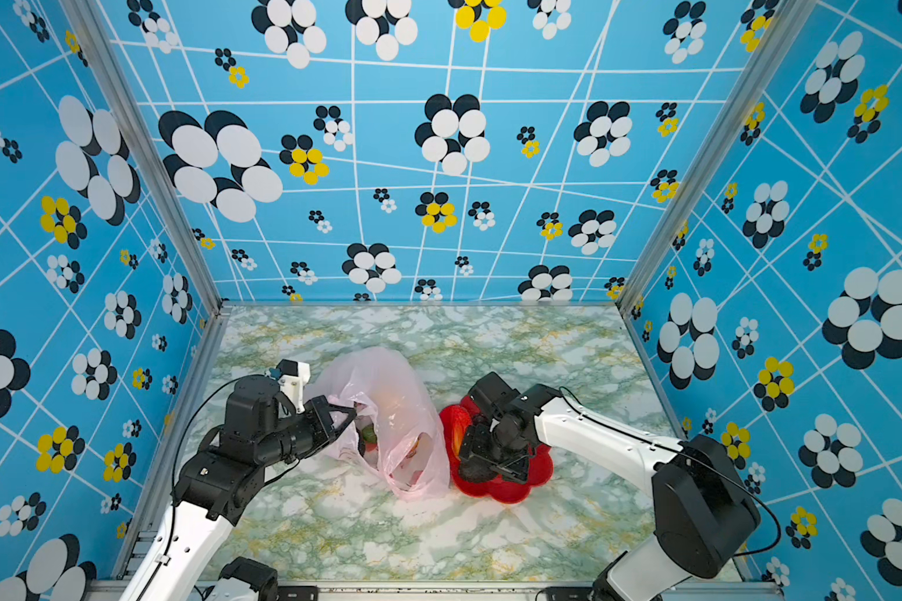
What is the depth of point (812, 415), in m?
0.706
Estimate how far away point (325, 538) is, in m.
0.834
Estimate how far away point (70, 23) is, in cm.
71.9
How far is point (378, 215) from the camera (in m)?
1.058
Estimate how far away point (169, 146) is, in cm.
91.5
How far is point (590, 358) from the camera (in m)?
1.107
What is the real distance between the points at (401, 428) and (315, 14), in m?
0.760
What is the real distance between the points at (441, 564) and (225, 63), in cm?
102.3
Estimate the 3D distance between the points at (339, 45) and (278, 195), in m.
0.347
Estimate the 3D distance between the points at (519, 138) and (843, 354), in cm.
67.0
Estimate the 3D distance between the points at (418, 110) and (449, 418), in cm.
64.5
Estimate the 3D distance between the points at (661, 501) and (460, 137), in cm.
77.1
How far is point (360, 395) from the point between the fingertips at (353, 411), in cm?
7.0
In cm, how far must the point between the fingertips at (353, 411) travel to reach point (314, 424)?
10.3
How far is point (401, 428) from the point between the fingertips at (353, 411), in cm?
15.4
